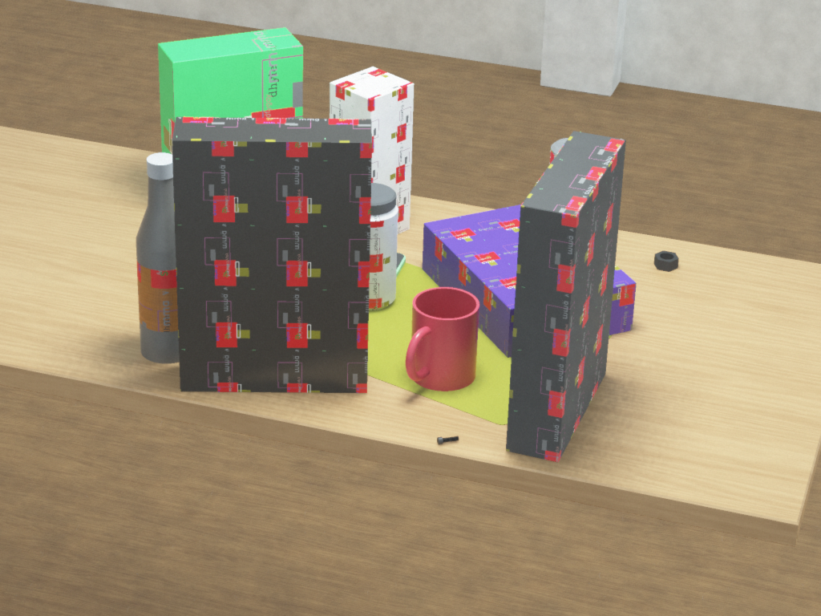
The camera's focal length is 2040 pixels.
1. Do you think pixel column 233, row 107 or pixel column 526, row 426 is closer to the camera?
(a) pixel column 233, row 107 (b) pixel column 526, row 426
b
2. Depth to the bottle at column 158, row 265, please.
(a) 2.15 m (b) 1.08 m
a
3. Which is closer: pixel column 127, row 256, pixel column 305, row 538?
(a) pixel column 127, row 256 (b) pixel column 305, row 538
a
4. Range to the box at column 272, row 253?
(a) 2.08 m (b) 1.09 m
a
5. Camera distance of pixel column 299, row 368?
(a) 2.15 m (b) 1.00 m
a
